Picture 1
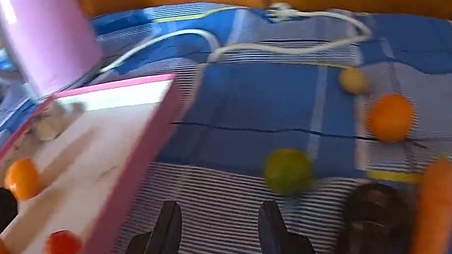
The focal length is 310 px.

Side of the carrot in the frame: right.
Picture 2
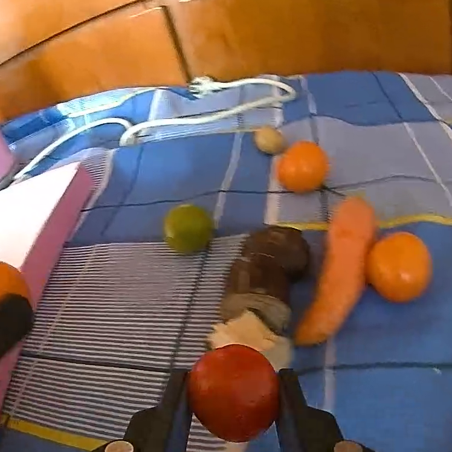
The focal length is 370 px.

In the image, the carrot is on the right.
